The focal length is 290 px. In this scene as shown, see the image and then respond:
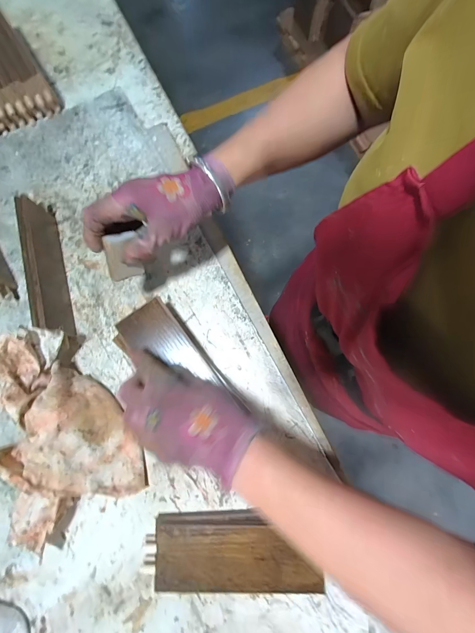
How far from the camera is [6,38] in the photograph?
0.461 m

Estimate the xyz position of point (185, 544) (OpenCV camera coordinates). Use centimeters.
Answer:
(-5.8, 25.4, 32.1)

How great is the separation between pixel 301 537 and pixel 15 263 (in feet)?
1.605

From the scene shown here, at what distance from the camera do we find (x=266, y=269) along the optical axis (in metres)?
1.382

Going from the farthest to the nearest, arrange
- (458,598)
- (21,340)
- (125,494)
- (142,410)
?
(125,494)
(21,340)
(142,410)
(458,598)

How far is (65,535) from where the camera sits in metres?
0.346

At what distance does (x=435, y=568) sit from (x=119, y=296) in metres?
0.416

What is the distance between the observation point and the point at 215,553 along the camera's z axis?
31.8 centimetres

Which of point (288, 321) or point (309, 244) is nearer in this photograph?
point (288, 321)

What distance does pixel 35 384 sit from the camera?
13.52 inches

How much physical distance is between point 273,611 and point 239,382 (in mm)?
262

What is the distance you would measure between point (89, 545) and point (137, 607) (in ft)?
0.293

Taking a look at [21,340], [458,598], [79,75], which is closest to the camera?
[458,598]

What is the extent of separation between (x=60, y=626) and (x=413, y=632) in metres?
0.376

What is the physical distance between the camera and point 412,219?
0.162 m

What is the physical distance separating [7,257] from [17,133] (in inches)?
8.88

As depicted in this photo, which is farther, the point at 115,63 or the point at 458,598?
the point at 115,63

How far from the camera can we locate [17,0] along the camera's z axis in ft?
1.870

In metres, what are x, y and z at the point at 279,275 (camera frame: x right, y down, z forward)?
(0.202, -0.195, 1.385)

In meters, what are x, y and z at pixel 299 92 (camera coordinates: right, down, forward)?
(0.064, -0.230, 0.296)

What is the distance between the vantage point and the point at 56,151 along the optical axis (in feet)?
1.523

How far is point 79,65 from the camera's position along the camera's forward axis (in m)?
0.528

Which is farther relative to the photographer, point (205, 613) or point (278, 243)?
point (278, 243)
